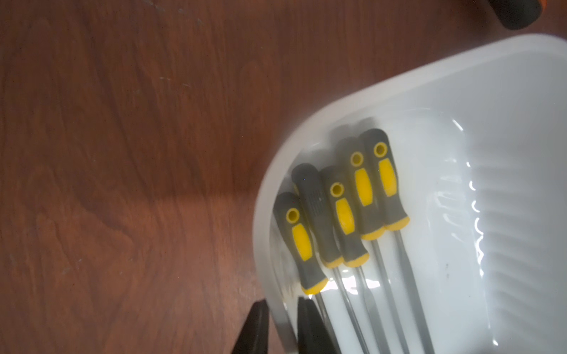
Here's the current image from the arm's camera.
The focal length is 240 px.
Relative to the surface at (259,226), the surface at (471,193) is further back by 7.9 cm.
From the lens, the surface at (36,322) is about 14.4 cm away.
From the lens, the surface at (33,322) is about 14.4 cm away.
In the real scene, the surface at (246,124) and the surface at (259,226) are separated by 7.5 cm, point to point.
The estimated depth of the surface at (246,124) from the camera is 14.4 cm.
